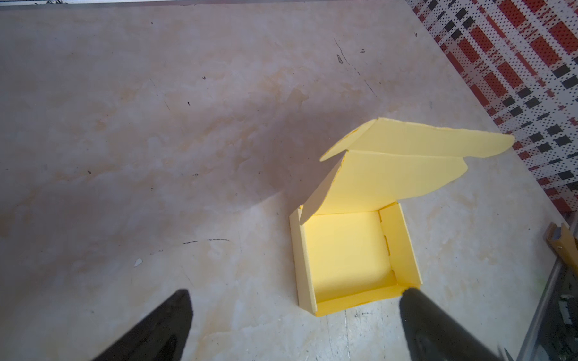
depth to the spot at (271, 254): 26 cm.
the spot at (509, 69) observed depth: 53 cm.
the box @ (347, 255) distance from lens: 29 cm.
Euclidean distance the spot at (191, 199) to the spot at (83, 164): 11 cm.
